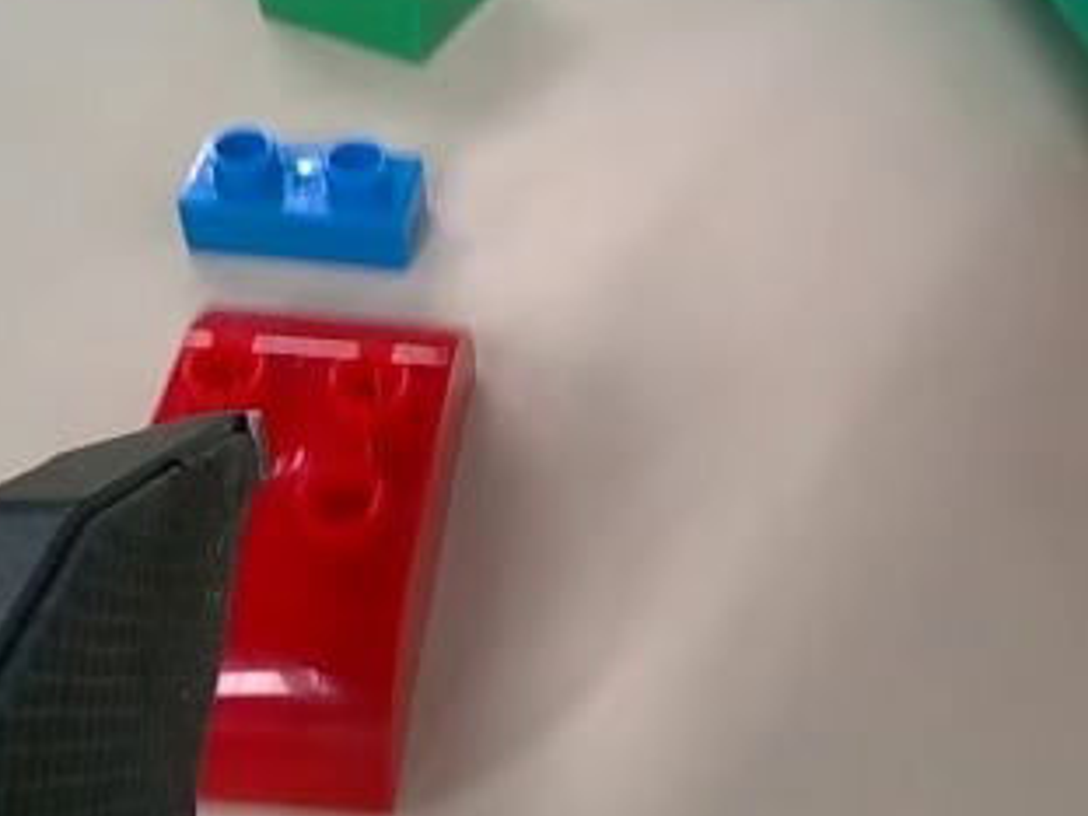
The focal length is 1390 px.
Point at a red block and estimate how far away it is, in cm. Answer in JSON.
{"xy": [313, 544], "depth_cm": 14.6}
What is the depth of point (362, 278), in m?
0.20
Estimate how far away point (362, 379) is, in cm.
16.3
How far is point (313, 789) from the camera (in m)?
0.14
